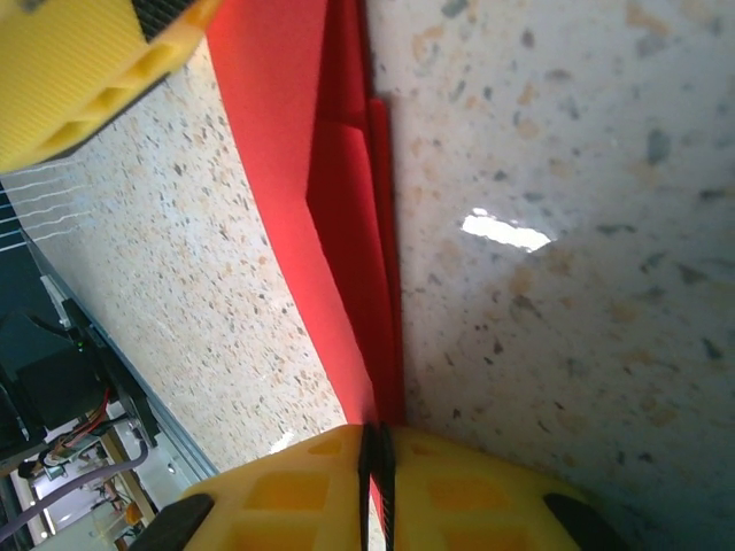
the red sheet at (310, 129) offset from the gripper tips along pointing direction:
0.5 centimetres.
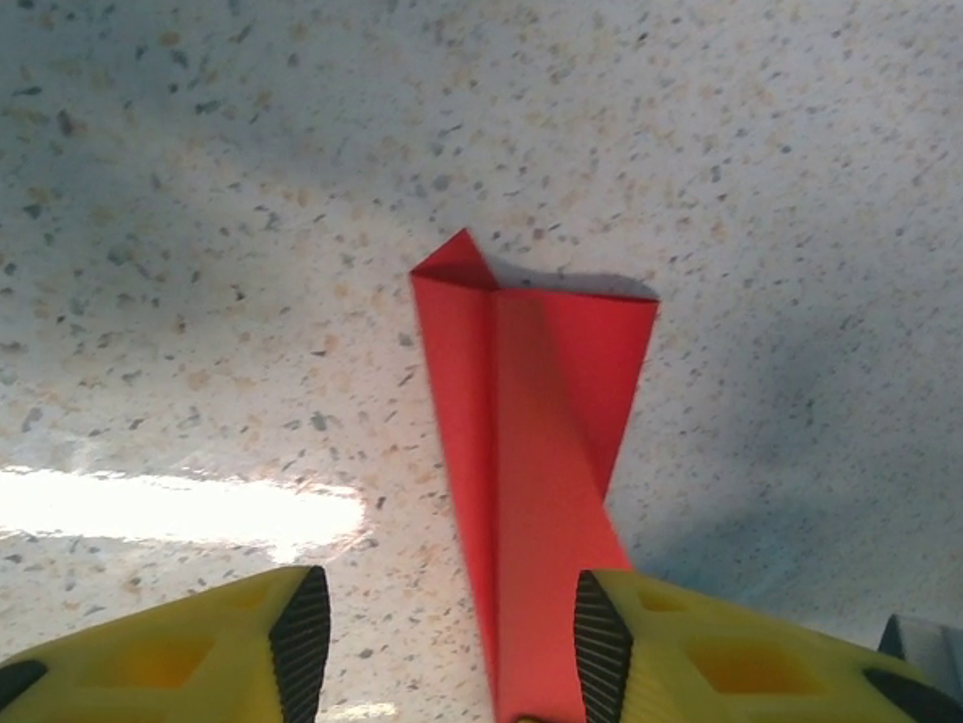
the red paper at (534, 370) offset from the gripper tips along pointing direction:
7.7 centimetres.
